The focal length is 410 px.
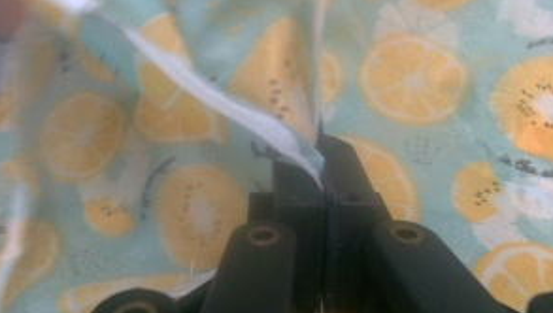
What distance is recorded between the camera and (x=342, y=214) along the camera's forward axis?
0.252 feet

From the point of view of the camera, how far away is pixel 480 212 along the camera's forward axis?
0.14m

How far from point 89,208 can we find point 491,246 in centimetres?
15.5

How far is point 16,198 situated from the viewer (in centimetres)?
17.6

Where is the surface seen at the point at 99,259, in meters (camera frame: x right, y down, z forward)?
(-0.072, 0.042, 0.166)

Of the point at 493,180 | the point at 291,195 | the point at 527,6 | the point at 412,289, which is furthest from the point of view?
the point at 527,6

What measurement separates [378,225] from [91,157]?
14.5 cm

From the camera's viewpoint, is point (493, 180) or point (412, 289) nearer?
point (412, 289)

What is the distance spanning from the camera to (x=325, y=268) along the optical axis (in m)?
0.08

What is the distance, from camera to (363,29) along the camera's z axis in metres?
0.18

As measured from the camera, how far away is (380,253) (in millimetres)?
67

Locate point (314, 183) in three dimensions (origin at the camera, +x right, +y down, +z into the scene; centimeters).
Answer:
(0.8, 0.6, 8.7)

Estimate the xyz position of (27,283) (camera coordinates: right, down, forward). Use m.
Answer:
(-0.100, 0.051, 0.164)

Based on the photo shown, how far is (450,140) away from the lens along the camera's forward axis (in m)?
0.16

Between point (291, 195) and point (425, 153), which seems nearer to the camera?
point (291, 195)

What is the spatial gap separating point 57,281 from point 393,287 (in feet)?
0.49

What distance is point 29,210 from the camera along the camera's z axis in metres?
0.17

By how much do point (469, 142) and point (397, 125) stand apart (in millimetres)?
28

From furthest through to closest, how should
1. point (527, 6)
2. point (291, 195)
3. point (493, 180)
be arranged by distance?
point (527, 6) → point (493, 180) → point (291, 195)

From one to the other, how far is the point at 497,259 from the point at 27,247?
177 millimetres

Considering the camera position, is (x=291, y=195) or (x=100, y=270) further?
(x=100, y=270)

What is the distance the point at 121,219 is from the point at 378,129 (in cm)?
11.2

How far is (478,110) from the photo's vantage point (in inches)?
6.51
